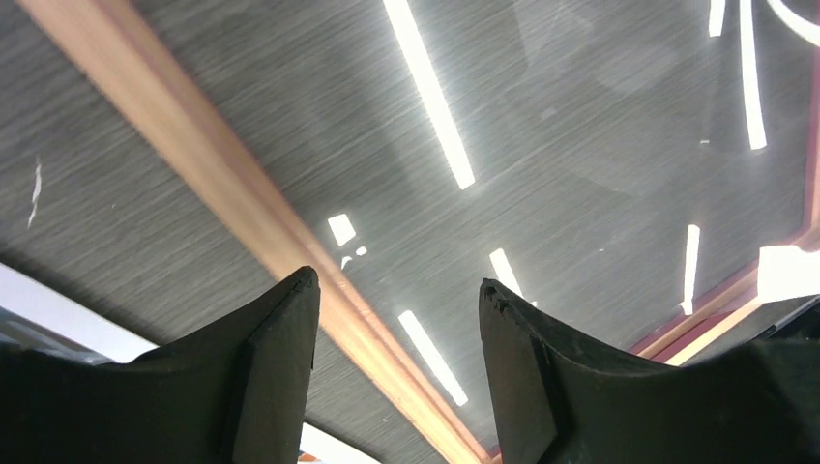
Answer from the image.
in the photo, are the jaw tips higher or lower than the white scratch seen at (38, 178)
lower
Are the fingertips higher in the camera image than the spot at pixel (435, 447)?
yes
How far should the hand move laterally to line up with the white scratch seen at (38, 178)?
left by 127 mm
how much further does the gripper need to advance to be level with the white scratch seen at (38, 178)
~26 mm
